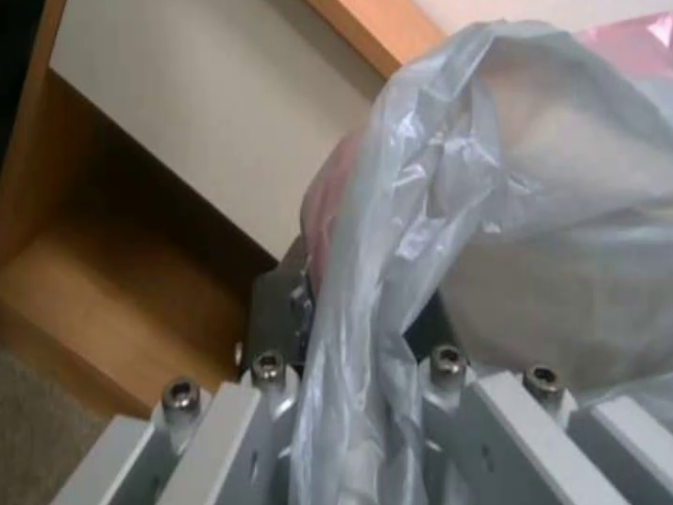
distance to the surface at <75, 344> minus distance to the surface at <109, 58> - 13.4 centimeters
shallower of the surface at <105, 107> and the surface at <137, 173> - the surface at <105, 107>
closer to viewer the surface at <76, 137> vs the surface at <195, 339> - the surface at <76, 137>
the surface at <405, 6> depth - 50.5 centimeters
